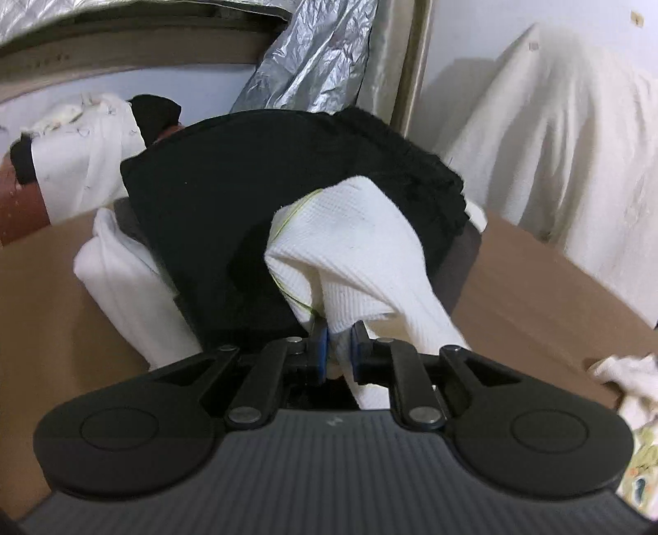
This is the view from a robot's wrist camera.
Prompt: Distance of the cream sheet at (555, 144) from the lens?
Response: 58.5 cm

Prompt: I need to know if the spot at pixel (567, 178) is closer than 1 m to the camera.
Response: yes

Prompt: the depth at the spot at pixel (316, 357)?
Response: 10.7 cm

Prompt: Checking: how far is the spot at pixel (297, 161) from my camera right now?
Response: 30.3 cm

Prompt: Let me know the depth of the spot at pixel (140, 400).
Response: 6.1 cm

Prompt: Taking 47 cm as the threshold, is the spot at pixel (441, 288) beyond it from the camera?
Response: no

